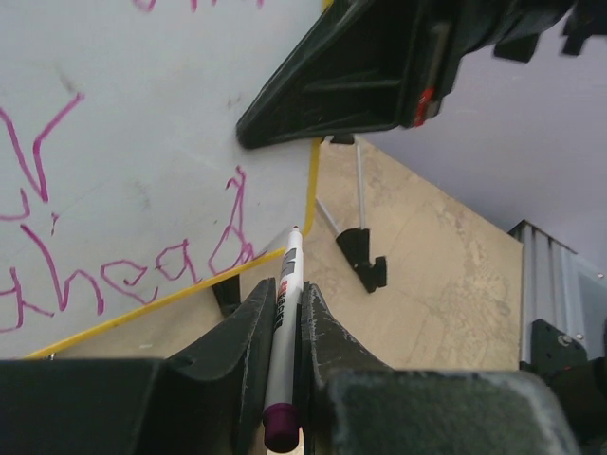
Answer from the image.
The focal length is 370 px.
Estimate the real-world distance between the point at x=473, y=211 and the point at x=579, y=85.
8.0in

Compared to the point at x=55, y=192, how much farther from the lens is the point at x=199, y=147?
0.9in

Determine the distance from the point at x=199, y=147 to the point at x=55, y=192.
2.3in

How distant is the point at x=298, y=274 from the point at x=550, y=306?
18.4in

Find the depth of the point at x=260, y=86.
6.3in

